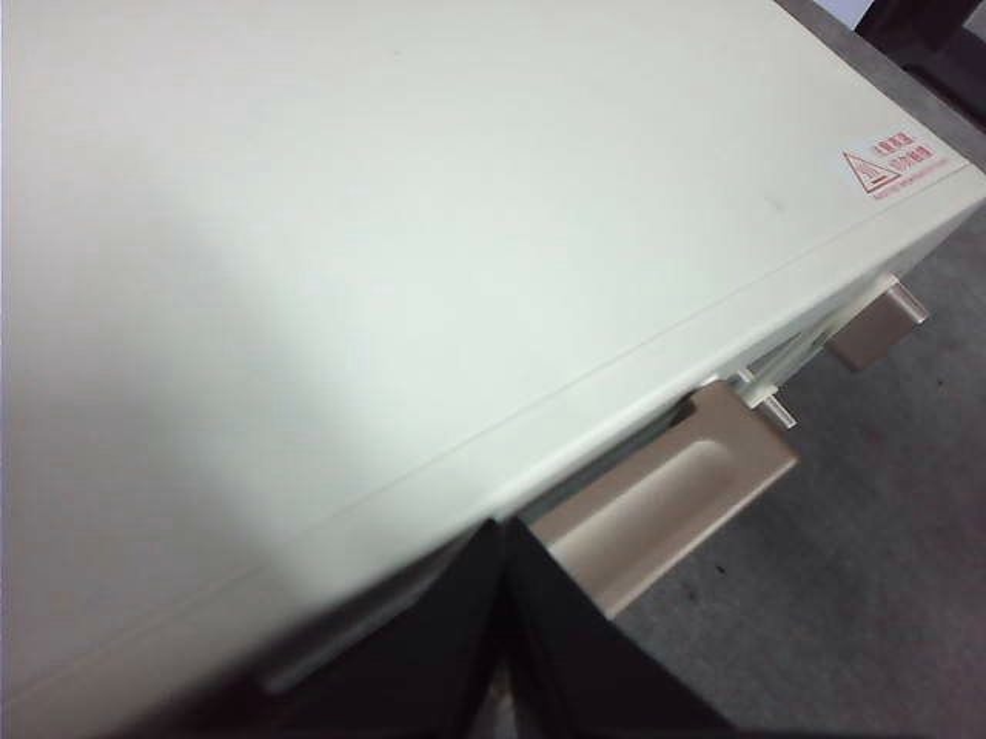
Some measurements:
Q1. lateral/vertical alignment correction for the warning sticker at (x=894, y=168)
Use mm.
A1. 118 millimetres right and 54 millimetres up

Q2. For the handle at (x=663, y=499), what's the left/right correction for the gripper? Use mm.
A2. 31 millimetres right

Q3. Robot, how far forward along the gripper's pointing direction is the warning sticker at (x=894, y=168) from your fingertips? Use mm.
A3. ~117 millimetres

